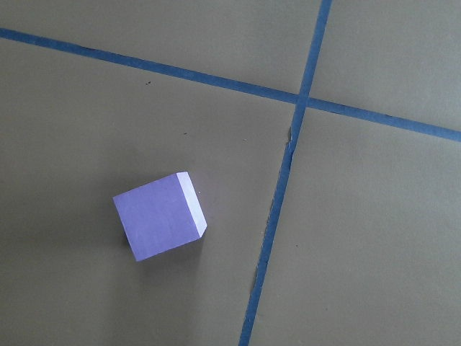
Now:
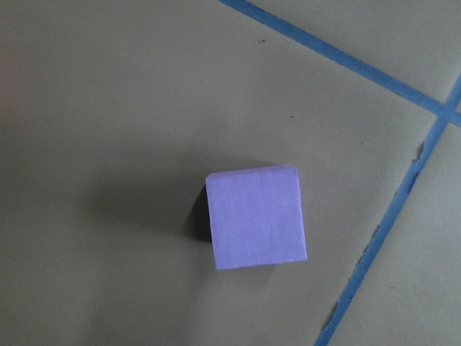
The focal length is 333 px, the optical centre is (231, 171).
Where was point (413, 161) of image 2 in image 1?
[286, 143]
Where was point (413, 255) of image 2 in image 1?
[306, 216]
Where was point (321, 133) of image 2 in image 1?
[210, 140]
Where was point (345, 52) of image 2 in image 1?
[212, 75]
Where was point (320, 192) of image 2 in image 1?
[221, 185]
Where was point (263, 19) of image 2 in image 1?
[145, 66]
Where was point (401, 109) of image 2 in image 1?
[266, 106]
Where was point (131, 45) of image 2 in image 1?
[52, 110]
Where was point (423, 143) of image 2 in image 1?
[290, 128]
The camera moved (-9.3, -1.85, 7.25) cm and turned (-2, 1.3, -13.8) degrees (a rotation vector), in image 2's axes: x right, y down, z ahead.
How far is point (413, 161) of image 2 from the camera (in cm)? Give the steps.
Same point in image 1: (286, 143)
Lens distortion: small
Without the rotation = (286, 143) rotated by (2, -1.3, 13.8) degrees = (285, 145)
Parallax in x = 285 - 413 = -128 px
Pixels from centre = 285 - 231 = 54 px
Depth = (focal length * move right - pixels from centre * move ahead) / parallax = (333 * (-9.3) - 54 * 7.25) / (-128) = (-3096.9 - 391.5) / (-128) = -3488.4 / (-128) = 27.3 cm
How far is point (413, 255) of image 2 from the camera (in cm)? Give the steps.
Same point in image 1: (306, 216)
Lens distortion: small
Without the rotation = (306, 216) rotated by (2, -1.3, 13.8) degrees = (286, 220)
Parallax in x = 286 - 413 = -127 px
Pixels from centre = 286 - 231 = 55 px
Depth = (focal length * move right - pixels from centre * move ahead) / parallax = (333 * (-9.3) - 55 * 7.25) / (-127) = (-3096.9 - 398.75) / (-127) = -3495.65 / (-127) = 27.5 cm
